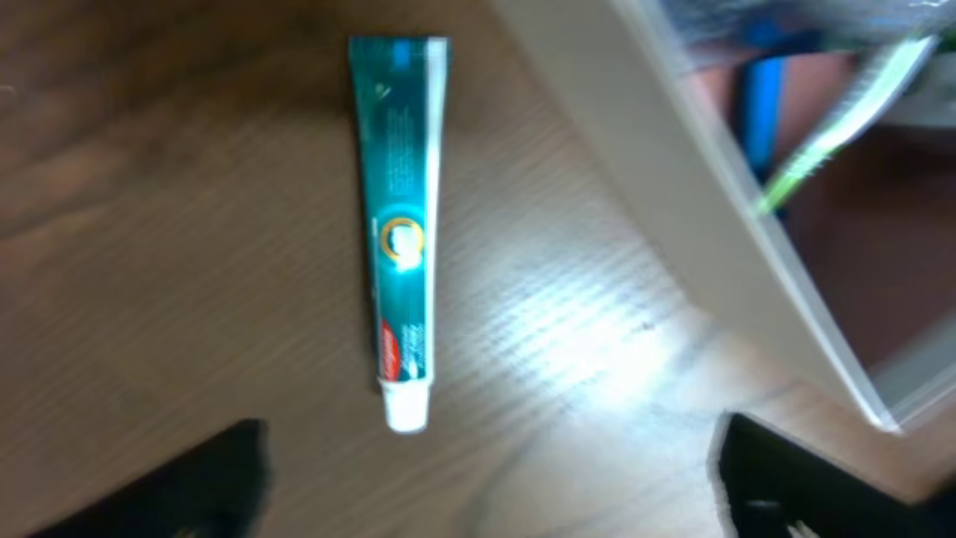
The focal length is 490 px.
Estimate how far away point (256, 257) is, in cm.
18.2
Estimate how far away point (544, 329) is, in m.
0.21
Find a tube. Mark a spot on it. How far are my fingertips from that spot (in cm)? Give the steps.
Where the fingertips would meet: pixel (476, 441), depth ≈ 9.5 cm
Tube: pixel (399, 65), depth ≈ 16.3 cm
Forward = object depth − fingertip depth = 16.3 − 9.5 = 6.8 cm
Right of the fingertips ≈ -2.7 cm
Down from the fingertips ≈ -10.3 cm
Straight-line distance = √(forward² + right² + down²) = √(6.8² + (-2.7)² + (-10.3)²) = 12.6 cm
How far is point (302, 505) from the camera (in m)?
0.22
